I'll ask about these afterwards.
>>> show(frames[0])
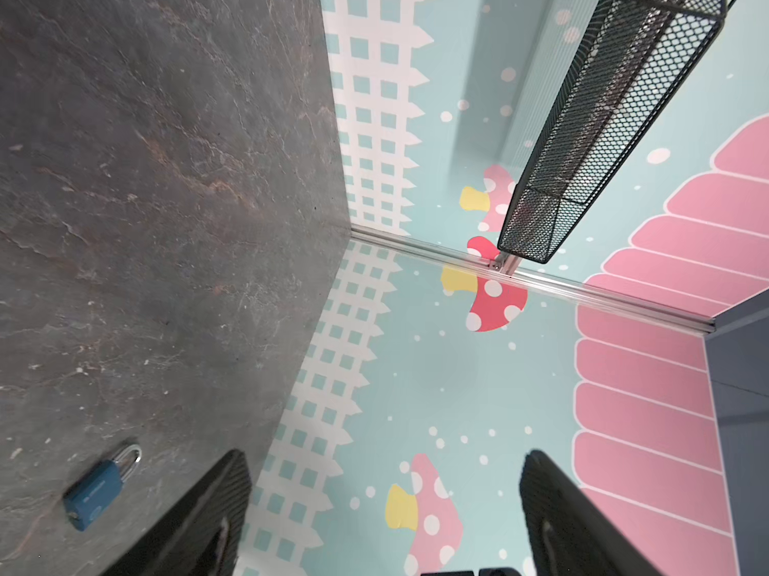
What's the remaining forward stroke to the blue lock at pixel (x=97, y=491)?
0.119 metres.
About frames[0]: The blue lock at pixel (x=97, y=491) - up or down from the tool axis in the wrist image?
Down.
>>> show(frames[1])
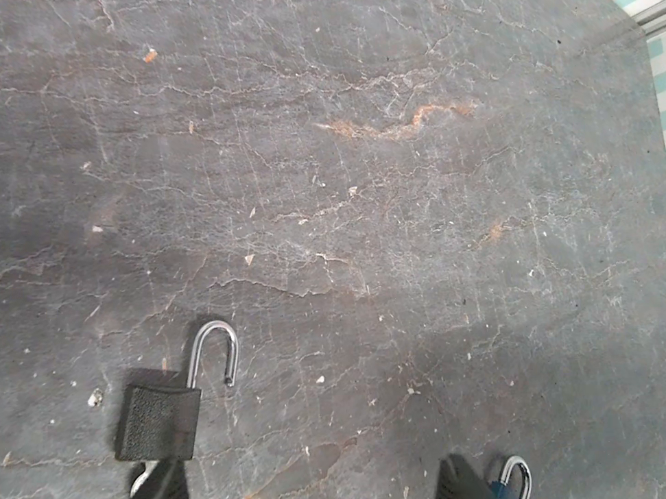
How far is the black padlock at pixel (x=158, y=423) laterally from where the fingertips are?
0.062 metres left.
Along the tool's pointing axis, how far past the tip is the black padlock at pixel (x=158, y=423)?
0.078 metres.
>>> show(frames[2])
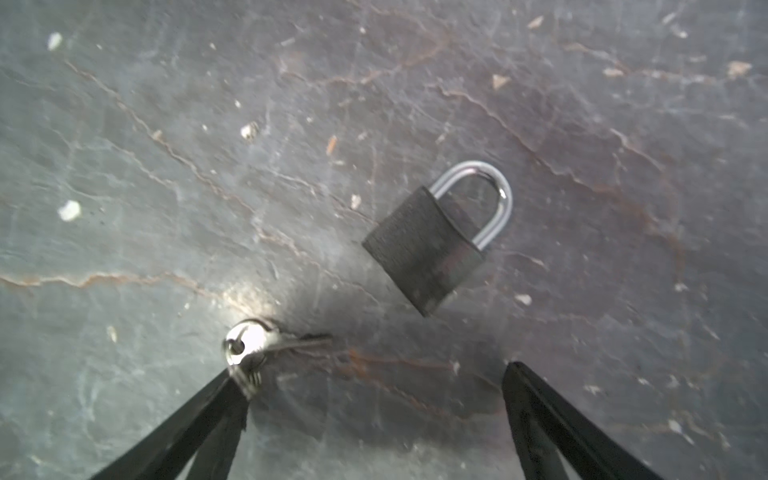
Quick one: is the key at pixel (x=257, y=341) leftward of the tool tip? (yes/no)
Yes.
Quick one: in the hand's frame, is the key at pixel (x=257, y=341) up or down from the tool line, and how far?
0.008 metres up.
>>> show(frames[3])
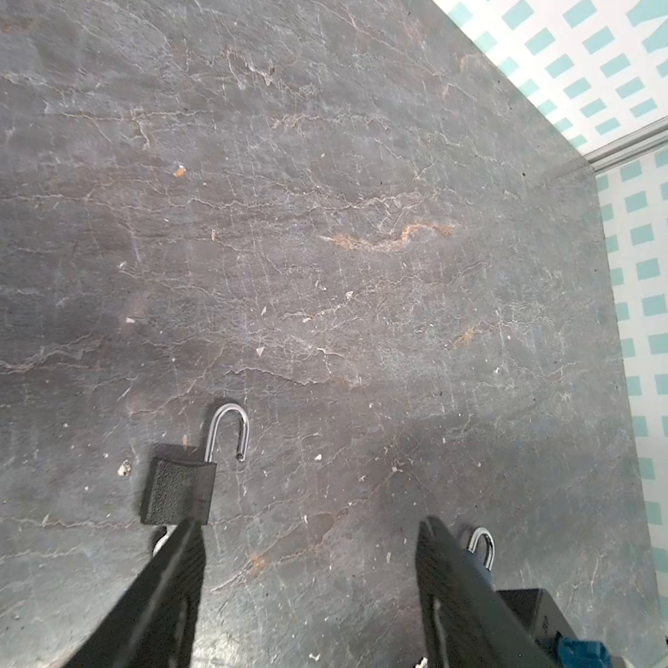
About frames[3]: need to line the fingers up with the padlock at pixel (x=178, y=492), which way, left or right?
Left.
